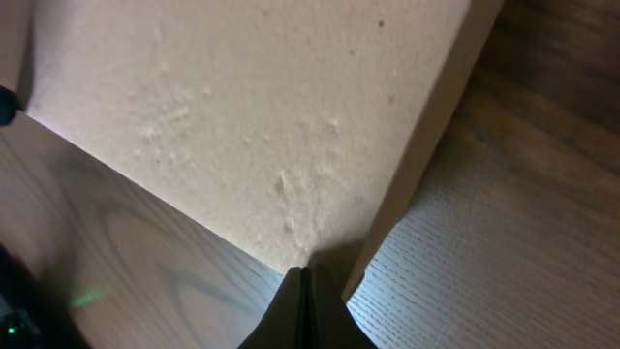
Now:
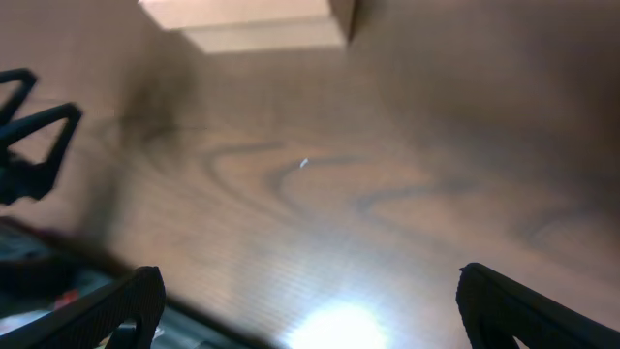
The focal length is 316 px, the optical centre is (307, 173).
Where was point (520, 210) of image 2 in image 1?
out of view
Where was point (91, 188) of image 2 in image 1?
[52, 239]
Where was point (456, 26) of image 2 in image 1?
out of view
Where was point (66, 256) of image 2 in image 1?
[26, 320]
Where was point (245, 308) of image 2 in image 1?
out of view
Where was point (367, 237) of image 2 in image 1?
out of view
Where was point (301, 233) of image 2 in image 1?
out of view
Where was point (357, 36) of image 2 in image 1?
[420, 209]
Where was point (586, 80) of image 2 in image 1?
out of view
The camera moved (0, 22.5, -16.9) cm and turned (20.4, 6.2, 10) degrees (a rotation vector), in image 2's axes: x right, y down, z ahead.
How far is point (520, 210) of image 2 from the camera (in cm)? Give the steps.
Match in image 1: out of view, so can't triangulate
Depth by eye ≈ 26.1 cm
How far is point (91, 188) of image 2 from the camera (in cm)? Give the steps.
Match in image 1: (52, 239)
Lens distortion: small
With the camera's turn undone = (52, 239) rotated by (-20.4, -6.2, -10) degrees = (-40, 454)
Parallax in y = 454 - 188 = 266 px
Pixels from centre = 454 - 173 = 281 px
Depth = (focal length × move down - pixels from centre × move ahead) / parallax = (316 × 22.5 - 281 × (-16.9)) / 266 = (7110 - (-4748.9)) / 266 = 11858.9 / 266 = 44.6 cm
